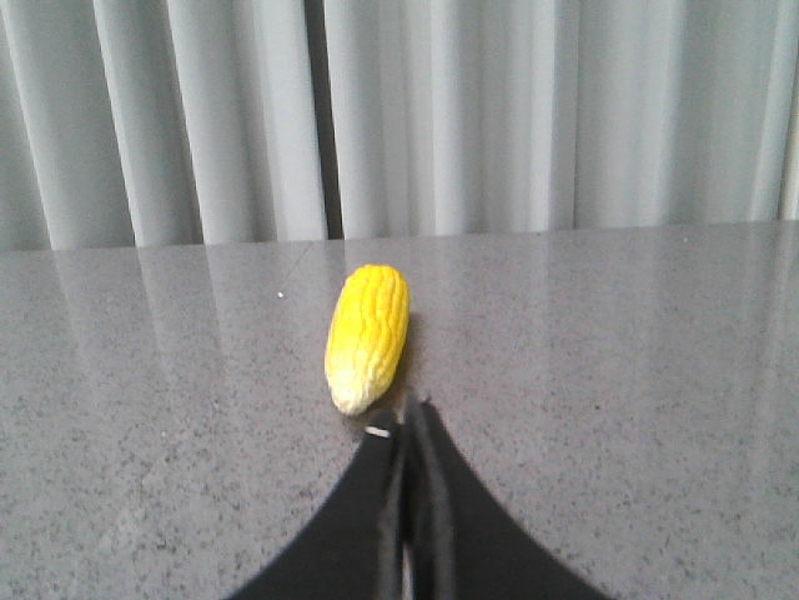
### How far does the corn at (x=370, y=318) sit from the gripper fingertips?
~26.4 cm

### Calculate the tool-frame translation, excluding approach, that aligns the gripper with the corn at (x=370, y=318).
left 2.1 cm and down 8.1 cm

